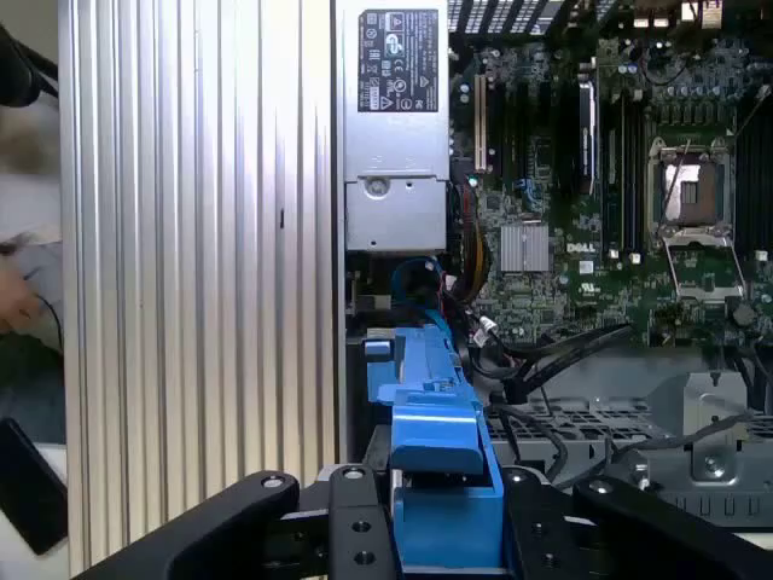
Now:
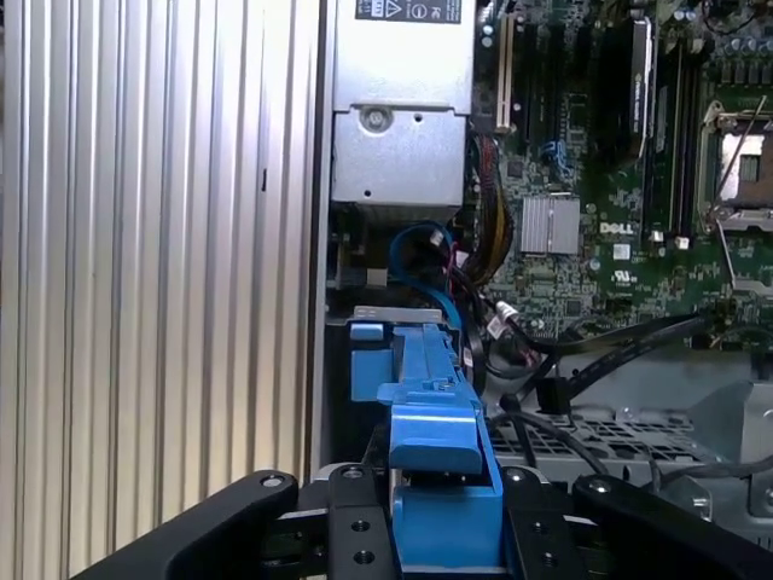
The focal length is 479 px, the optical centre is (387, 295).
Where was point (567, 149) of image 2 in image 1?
[536, 183]
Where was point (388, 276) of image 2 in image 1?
[391, 300]
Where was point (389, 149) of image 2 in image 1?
[388, 208]
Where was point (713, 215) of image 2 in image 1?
[660, 233]
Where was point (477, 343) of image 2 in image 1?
[465, 352]
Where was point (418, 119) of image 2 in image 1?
[409, 184]
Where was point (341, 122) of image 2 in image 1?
[351, 190]
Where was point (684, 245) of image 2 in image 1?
[636, 260]
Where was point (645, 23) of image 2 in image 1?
[589, 87]
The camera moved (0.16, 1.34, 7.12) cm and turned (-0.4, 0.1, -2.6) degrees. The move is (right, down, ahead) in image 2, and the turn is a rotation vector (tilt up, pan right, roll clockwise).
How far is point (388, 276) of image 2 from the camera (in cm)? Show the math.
In image 1: (391, 300)
Lens distortion: small
Without the rotation = (391, 300) rotated by (0.4, -0.1, 2.6) degrees = (390, 297)
Parallax in y = 297 − 276 = 21 px
Pixels from centre = 297 − 295 = 2 px
Depth = (focal length × move down − pixels from centre × move ahead) ÷ parallax = (479 × 1.34 − 2 × 7.12) ÷ 21 = (641.86 − 14.24) ÷ 21 = 627.62 ÷ 21 = 29.9 cm
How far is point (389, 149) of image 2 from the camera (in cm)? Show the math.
In image 1: (388, 208)
Lens distortion: small
Without the rotation = (388, 208) rotated by (0.4, -0.1, 2.6) degrees = (391, 205)
Parallax in y = 205 − 149 = 56 px
Pixels from centre = 205 − 295 = -90 px
Depth = (focal length × move down − pixels from centre × move ahead) ÷ parallax = (479 × 1.34 − (-90) × 7.12) ÷ 56 = (641.86 − (-640.8)) ÷ 56 = 1282.66 ÷ 56 = 22.9 cm
